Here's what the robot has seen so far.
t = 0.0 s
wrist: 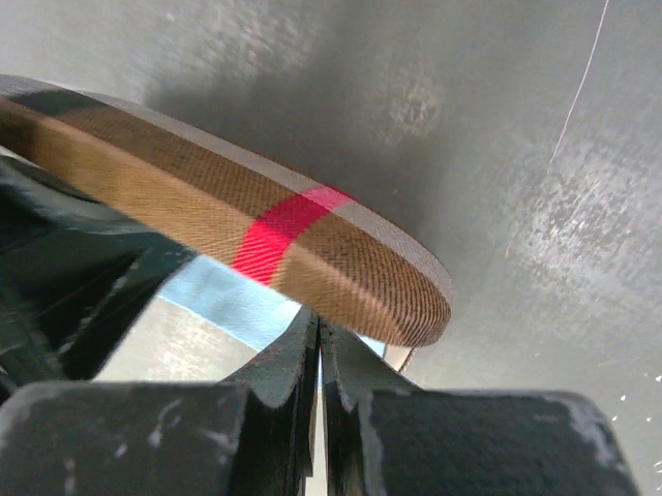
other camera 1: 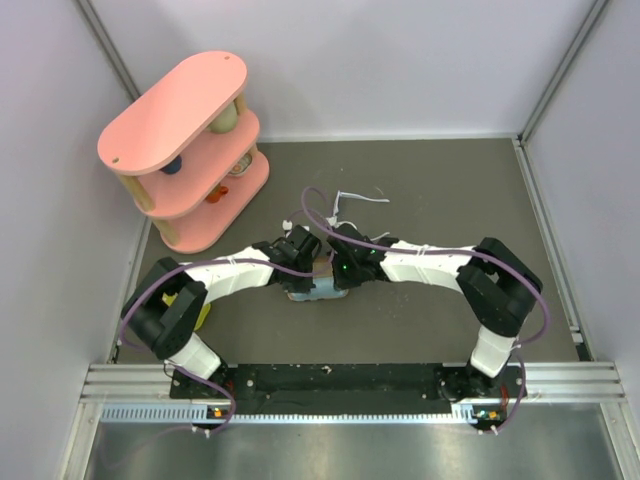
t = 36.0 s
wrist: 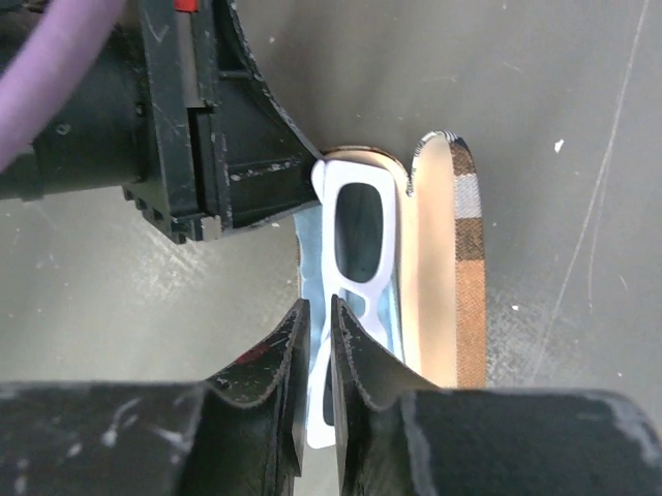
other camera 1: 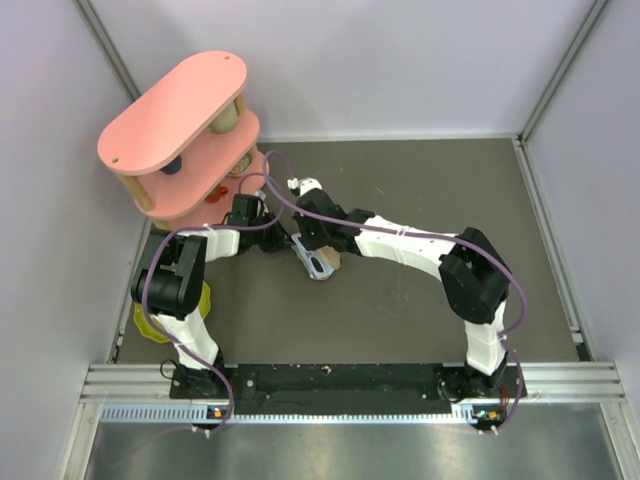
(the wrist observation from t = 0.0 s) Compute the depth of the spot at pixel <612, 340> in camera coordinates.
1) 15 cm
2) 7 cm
1
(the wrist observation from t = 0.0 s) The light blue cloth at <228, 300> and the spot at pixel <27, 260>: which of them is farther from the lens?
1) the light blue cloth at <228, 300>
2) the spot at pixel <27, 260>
1
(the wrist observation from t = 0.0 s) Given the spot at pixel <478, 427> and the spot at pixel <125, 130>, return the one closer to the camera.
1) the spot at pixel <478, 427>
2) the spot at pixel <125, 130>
1
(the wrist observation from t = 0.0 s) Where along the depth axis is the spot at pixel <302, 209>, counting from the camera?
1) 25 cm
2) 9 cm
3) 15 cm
2
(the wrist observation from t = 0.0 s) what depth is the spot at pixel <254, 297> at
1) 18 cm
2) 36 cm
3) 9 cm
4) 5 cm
1
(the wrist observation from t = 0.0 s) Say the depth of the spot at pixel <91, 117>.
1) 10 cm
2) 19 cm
1
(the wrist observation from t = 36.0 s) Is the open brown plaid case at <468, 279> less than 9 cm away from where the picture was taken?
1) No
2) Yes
1
